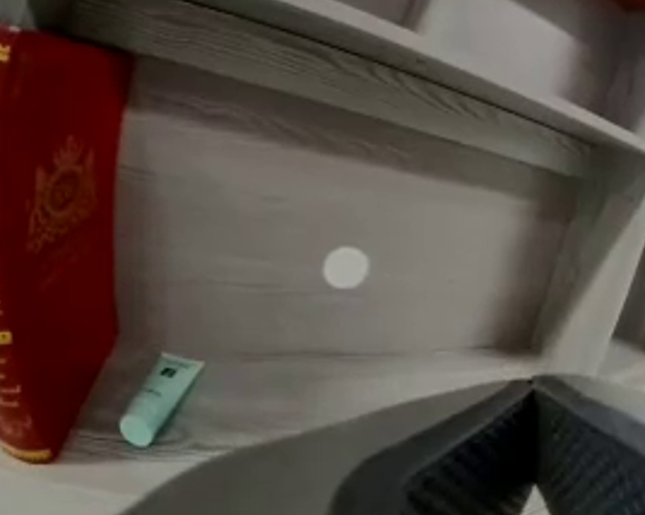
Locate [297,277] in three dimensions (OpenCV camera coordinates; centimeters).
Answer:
(-2.6, 2.1, 40.6)

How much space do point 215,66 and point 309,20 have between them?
0.123m

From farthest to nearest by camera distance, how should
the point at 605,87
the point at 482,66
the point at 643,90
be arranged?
the point at 605,87 > the point at 643,90 > the point at 482,66

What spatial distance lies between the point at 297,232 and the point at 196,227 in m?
0.096

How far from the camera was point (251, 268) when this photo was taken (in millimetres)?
397

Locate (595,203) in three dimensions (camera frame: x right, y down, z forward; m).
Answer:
(0.339, -0.065, 0.367)

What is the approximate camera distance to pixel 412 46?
0.711 feet

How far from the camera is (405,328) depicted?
446 mm

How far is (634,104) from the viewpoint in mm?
307

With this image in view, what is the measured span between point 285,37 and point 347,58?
6.0 centimetres

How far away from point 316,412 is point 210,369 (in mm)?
112

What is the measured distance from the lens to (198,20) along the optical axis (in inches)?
11.86

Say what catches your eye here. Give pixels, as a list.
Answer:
- small teal tube [160,400]

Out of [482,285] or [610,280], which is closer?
[610,280]

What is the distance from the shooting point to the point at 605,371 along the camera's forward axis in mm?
454

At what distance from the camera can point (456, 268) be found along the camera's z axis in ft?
1.395

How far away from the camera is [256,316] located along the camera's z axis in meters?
0.416

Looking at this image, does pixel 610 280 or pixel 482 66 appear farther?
pixel 610 280
